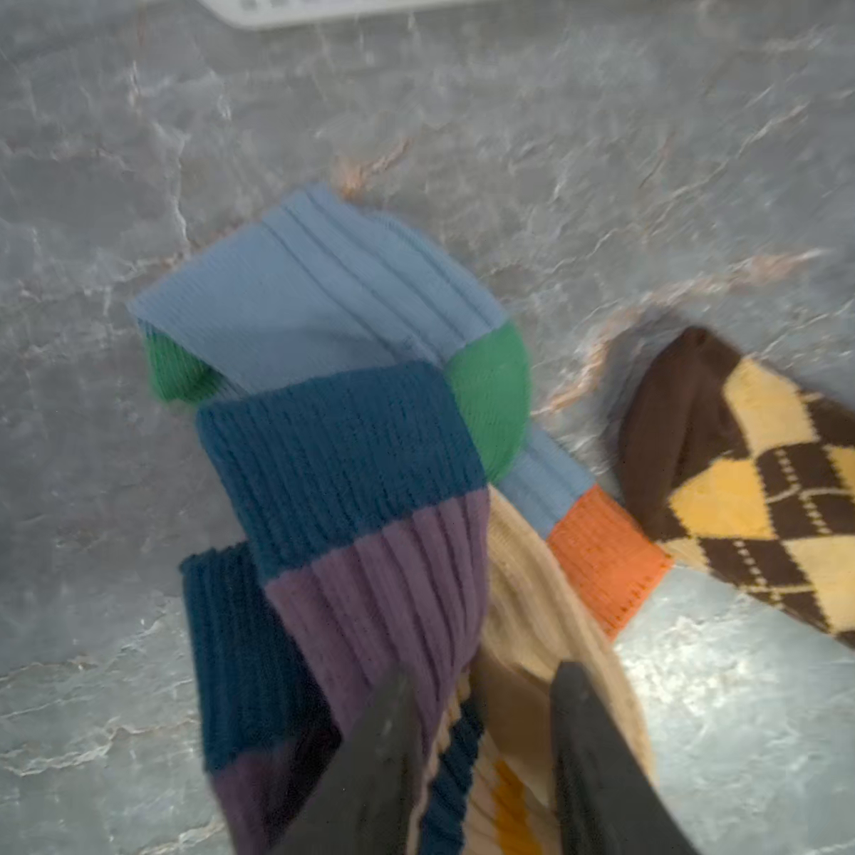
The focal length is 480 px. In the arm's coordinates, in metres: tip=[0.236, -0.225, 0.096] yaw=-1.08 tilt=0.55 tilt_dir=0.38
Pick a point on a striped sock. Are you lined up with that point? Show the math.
Striped sock: at (375, 562)
Spot straight below the gripper: (470, 676)
Gap right in the picture ≈ -0.021 m
Gap up in the picture ≈ 0.022 m
Picture right, in the arm's axes = (cos(yaw), sin(yaw)) = (cos(-1.08), sin(-1.08)) = (0.471, -0.882)
Picture up, in the arm's axes = (-sin(yaw), cos(yaw)) = (0.882, 0.471)
Move = gap right * picture right + gap up * picture up = -0.021 * (0.471, -0.882) + 0.022 * (0.882, 0.471) = (0.010, 0.029) m
Target = tip + move = (0.236, -0.225) + (0.010, 0.029) = (0.246, -0.196) m
Length of the move = sqrt(0.010^2 + 0.029^2) = 0.031 m
Lined up (within 0.02 m)? 0.031 >= 0.02, so no
